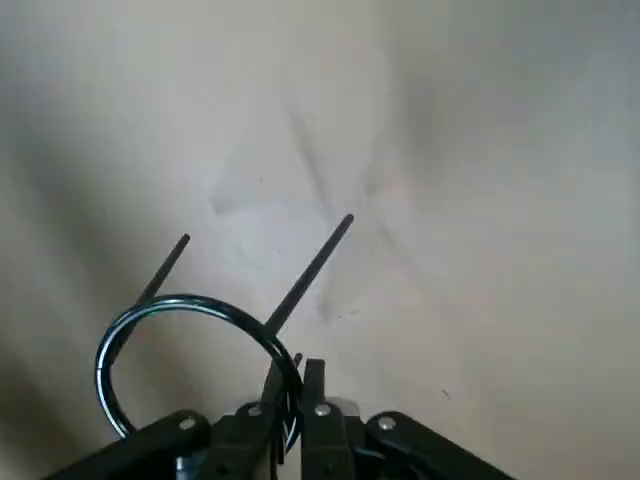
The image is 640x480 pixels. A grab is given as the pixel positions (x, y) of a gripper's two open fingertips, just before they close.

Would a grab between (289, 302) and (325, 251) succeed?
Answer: No

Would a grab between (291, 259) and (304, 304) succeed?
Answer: Yes

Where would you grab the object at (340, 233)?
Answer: [[280, 255], [332, 299]]

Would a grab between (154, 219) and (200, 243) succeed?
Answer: No

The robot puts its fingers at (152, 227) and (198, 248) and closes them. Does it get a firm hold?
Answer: No

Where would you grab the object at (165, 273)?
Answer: [[131, 256], [195, 286]]

